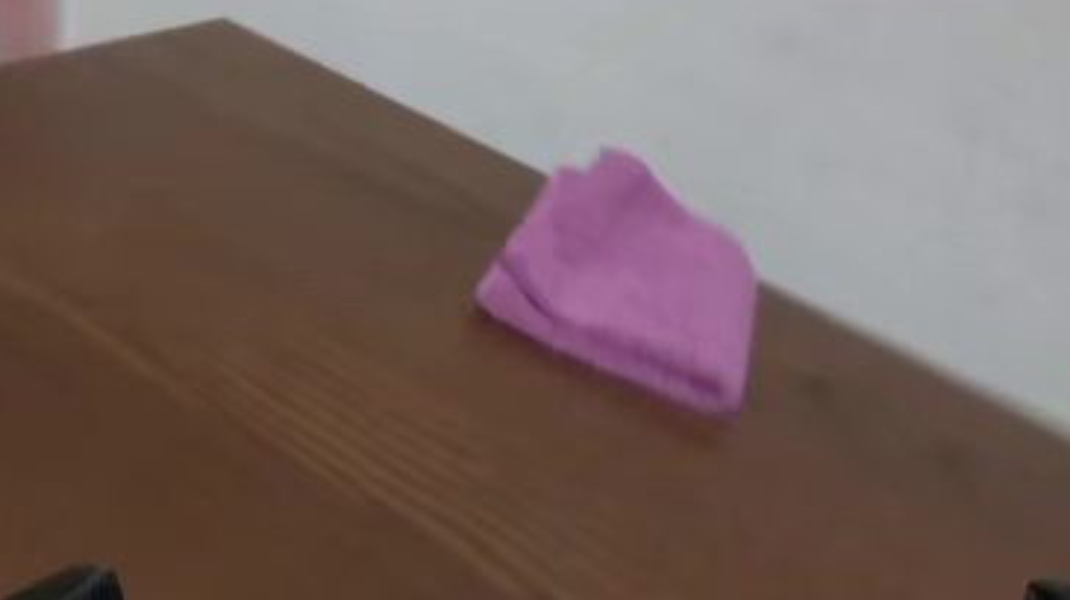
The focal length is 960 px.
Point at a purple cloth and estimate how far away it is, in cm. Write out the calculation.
Position in the image: (621, 280)
Edge pixels: (523, 217), (752, 332)
Apparent size = sqrt((752 - 523)^2 + (332 - 217)^2) = 256 px
Actual size ≈ 14.7 cm
Distance from the camera = focal length * actual size / apparent size = 960 * 14.7 / 256 = 55.1 cm
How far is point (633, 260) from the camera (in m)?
0.56
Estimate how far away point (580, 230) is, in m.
0.56
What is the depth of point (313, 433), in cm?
41.0
